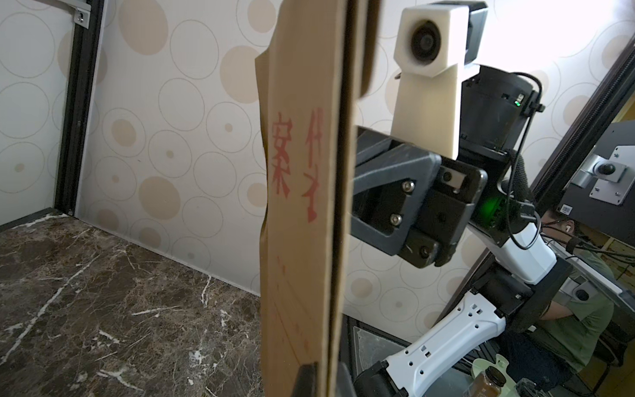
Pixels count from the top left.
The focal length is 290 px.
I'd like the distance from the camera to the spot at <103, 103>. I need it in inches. 26.7
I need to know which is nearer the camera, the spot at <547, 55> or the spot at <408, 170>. spot at <408, 170>
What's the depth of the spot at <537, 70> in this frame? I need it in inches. 23.4
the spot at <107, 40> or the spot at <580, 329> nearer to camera spot at <107, 40>
